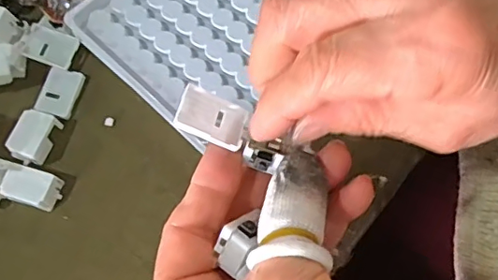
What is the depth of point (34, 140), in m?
0.277
